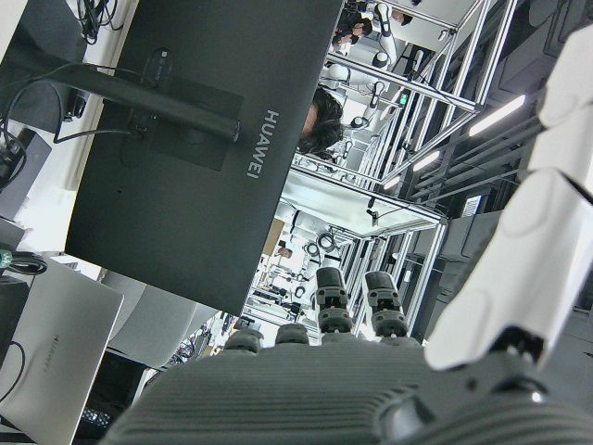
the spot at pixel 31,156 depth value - 68 cm
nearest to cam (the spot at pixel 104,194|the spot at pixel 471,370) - the spot at pixel 471,370
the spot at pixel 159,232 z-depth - 67 cm
